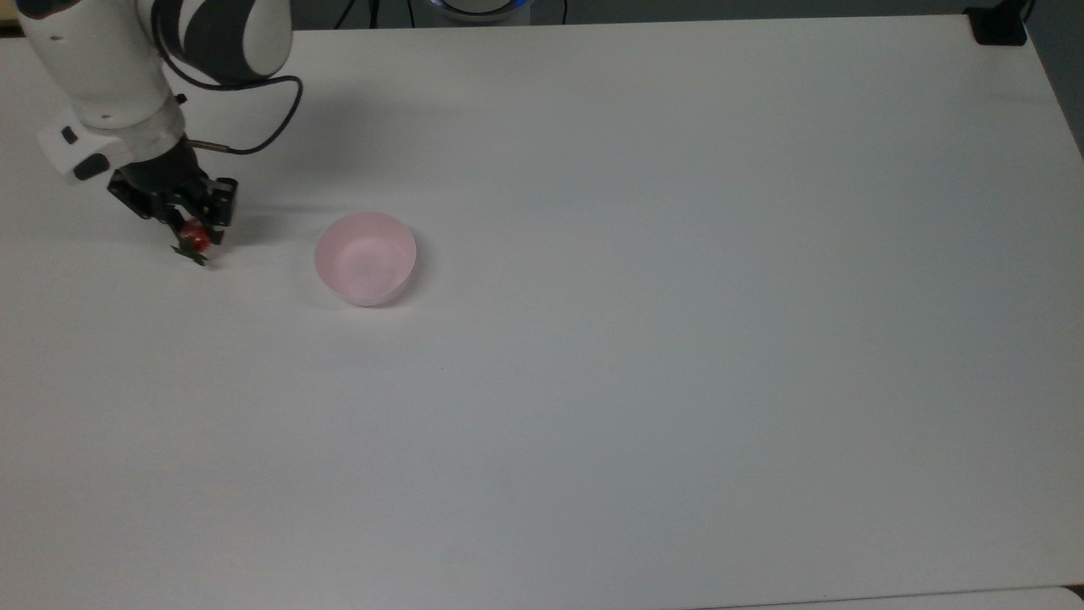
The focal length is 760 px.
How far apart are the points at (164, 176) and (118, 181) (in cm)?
9.5
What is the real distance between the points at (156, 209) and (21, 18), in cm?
27.3
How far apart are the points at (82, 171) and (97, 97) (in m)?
0.083
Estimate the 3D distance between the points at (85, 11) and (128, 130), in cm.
12.2
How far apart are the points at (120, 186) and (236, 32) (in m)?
0.284
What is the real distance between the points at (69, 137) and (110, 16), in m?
0.145
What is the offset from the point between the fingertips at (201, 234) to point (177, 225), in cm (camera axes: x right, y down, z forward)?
-1.9, -0.8, -2.0
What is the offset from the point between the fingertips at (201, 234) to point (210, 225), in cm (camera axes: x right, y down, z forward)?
2.9, -0.6, -4.1
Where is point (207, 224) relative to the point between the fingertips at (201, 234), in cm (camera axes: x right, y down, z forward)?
2.7, -0.8, -4.3
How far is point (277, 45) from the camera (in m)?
0.681
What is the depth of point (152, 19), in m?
0.664
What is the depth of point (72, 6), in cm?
59.3
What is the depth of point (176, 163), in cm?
76.5
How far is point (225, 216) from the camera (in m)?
0.851
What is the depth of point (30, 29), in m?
0.602
